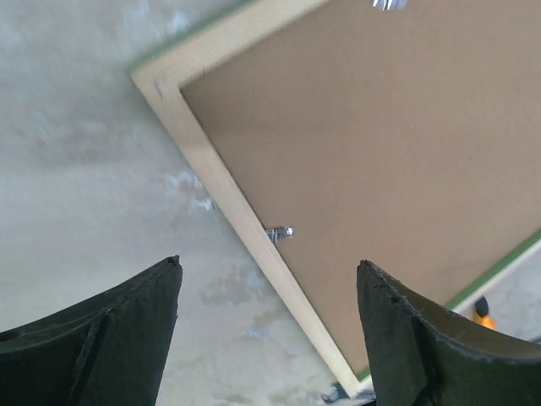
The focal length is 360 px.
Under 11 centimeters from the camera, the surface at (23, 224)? no
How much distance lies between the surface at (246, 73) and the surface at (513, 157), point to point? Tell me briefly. It's about 24.8 centimeters.
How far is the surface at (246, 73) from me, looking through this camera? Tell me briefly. 19.4 centimeters from the camera.
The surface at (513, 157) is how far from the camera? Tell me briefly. It's about 30.0 centimeters away.
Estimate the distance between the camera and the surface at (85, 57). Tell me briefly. Close to 16.4 centimeters.
